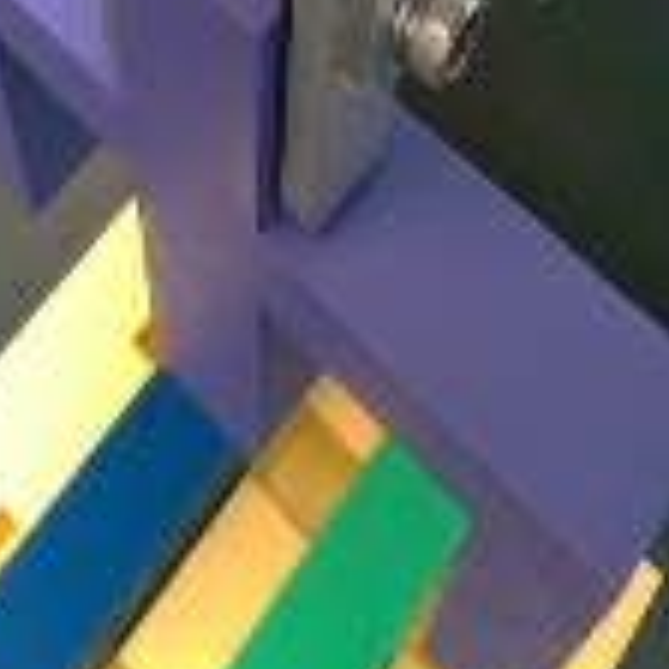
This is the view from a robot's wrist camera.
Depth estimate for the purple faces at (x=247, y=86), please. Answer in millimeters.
126
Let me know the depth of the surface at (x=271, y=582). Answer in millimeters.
345
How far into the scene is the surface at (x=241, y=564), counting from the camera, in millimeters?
346
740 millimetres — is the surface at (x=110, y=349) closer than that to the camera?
Yes
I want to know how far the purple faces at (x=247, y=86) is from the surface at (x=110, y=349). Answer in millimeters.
257
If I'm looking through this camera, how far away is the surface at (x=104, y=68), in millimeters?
157
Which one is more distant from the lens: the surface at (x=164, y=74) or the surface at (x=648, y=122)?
surface at (x=648, y=122)
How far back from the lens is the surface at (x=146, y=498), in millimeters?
322
